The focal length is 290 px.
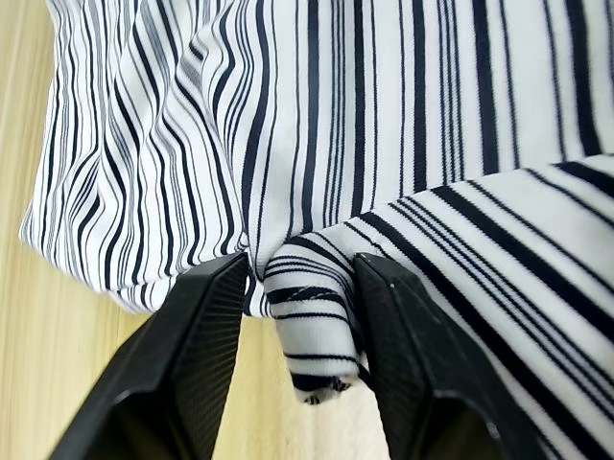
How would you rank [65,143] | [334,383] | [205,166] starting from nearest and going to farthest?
1. [334,383]
2. [205,166]
3. [65,143]

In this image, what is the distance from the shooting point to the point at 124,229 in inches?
6.94

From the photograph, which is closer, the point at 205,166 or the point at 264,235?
the point at 264,235

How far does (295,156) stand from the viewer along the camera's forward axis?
4.32 inches

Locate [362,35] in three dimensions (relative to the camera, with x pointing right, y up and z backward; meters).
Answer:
(0.019, 0.078, -0.107)

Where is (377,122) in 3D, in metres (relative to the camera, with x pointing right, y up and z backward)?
(0.024, 0.045, -0.105)

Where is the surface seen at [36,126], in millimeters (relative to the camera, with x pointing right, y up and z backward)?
(-241, 106, -254)

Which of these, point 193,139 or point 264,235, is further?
point 193,139

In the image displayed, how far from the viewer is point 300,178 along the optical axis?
110 mm

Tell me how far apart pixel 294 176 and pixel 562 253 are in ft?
0.275

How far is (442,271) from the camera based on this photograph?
0.087 metres

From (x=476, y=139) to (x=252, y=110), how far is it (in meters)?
0.081

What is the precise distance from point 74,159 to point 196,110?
132mm

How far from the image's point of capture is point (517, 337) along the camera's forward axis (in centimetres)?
7.4

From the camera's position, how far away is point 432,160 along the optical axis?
0.095m

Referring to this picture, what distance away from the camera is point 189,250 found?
0.144 meters

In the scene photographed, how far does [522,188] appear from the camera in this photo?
0.080 metres

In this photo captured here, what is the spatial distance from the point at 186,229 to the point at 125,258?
5.2 centimetres

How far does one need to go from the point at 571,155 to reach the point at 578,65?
2.5 centimetres

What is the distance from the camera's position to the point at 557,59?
79 millimetres

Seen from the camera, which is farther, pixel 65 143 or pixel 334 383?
pixel 65 143

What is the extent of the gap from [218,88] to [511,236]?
12.4 cm

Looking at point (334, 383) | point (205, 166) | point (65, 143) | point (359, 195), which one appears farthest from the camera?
point (65, 143)
